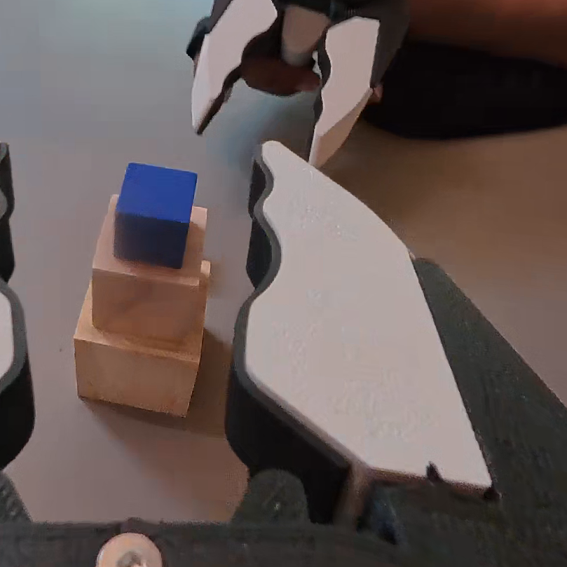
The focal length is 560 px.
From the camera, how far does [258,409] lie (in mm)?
76

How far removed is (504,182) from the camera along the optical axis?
0.421 metres

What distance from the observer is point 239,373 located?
7.7 centimetres

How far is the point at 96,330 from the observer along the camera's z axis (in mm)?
222

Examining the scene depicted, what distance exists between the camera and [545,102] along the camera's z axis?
45.8 cm

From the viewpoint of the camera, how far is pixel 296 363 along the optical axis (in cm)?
8.0

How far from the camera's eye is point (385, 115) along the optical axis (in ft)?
1.377

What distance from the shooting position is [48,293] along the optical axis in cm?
28.0
